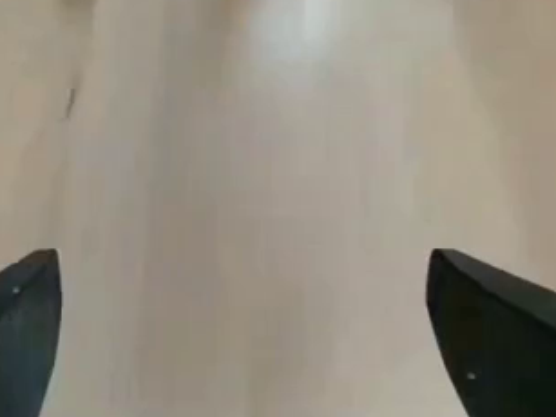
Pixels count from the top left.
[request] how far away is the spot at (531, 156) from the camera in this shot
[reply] Around 34.6cm.
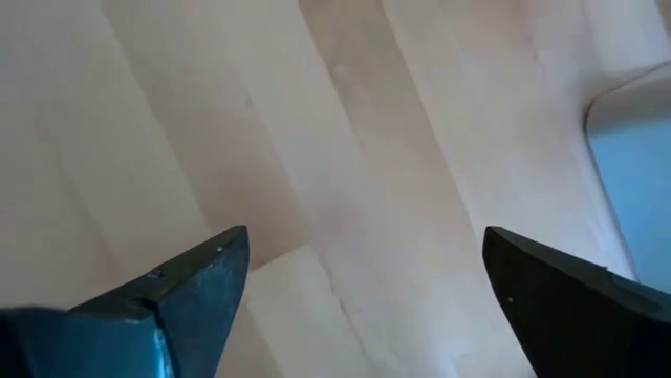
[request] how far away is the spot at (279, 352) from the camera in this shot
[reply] Around 18.1cm.
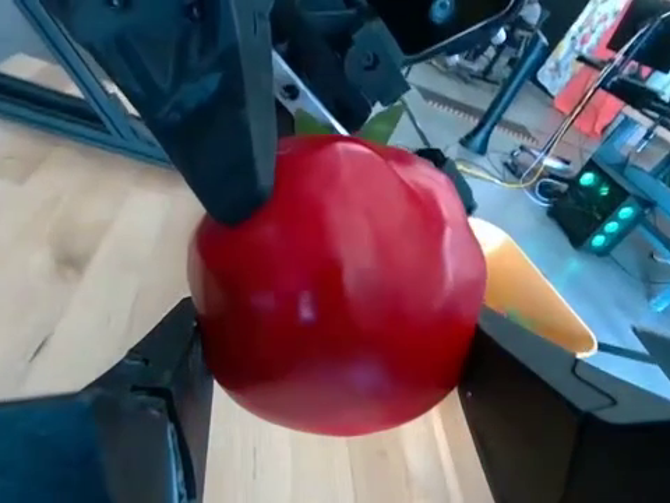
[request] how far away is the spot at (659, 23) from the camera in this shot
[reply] Around 402.4cm.
